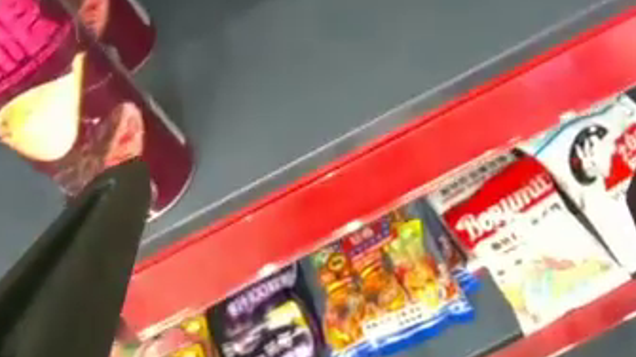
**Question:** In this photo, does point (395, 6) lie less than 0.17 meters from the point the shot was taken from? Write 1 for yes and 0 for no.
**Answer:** 0

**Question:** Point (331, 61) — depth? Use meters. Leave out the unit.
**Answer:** 0.368

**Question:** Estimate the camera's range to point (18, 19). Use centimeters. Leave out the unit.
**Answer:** 25.2

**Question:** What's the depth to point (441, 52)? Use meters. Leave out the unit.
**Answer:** 0.342

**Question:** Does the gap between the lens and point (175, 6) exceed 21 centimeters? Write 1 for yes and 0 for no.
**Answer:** 1

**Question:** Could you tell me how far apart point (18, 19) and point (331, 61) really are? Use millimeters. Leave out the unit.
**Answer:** 170

